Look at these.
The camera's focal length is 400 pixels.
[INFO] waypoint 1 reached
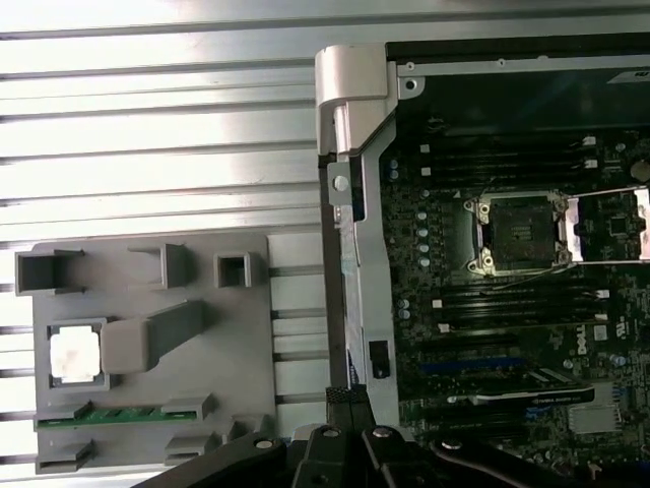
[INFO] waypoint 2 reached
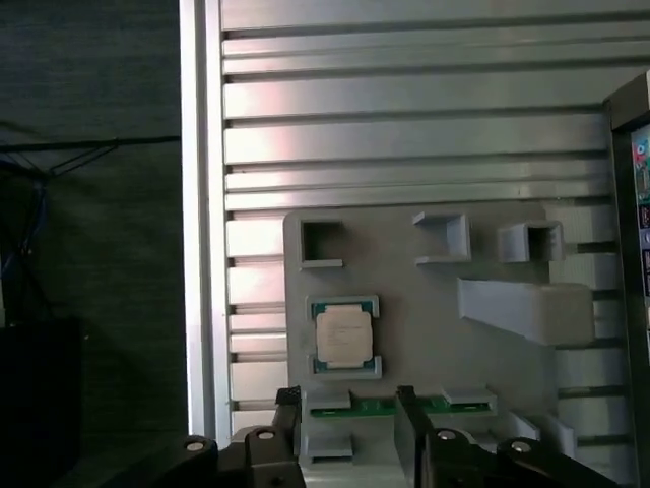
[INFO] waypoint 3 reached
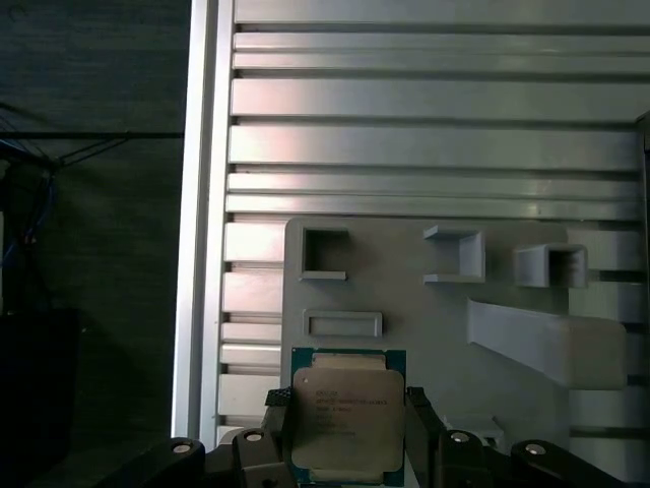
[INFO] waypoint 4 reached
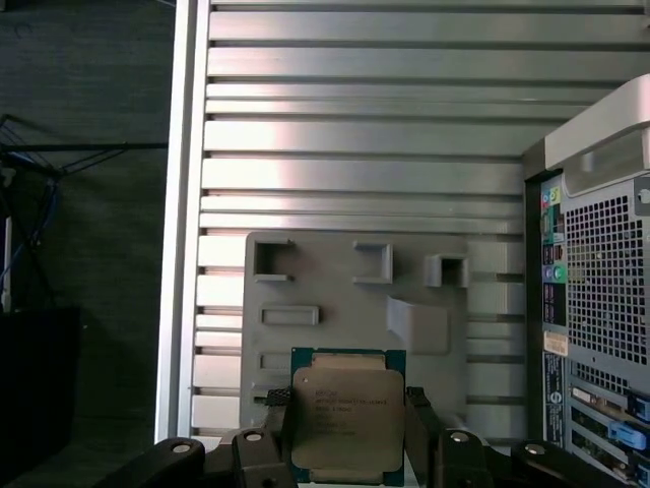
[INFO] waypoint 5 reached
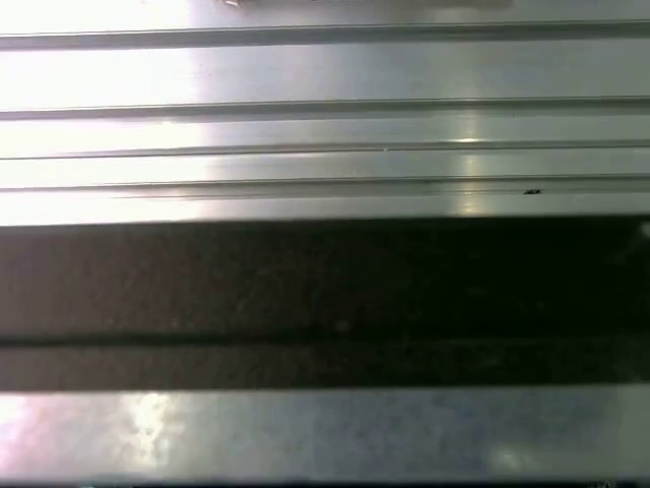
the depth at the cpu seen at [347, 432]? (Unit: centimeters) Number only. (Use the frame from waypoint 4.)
15.2
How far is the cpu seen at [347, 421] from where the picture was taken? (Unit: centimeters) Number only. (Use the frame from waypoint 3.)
15.2
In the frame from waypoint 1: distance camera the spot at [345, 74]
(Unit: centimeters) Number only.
21.4
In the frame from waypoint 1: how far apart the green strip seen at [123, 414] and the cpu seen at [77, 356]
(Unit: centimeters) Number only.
6.6
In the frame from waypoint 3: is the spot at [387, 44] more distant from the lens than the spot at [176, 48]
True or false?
false
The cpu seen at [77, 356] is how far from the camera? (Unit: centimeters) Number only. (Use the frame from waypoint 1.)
35.3
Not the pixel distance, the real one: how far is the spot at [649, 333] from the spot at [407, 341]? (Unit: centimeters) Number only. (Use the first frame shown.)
22.3
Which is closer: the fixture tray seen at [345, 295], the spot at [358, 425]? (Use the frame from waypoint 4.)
spot at [358, 425]
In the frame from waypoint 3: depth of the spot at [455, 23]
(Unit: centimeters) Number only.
32.9
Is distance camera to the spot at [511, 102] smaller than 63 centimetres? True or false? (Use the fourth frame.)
true
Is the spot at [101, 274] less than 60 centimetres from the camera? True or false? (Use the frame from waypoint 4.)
false
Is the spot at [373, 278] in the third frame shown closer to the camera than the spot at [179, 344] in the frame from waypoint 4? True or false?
true
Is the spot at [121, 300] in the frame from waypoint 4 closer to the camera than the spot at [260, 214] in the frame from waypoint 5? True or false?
false
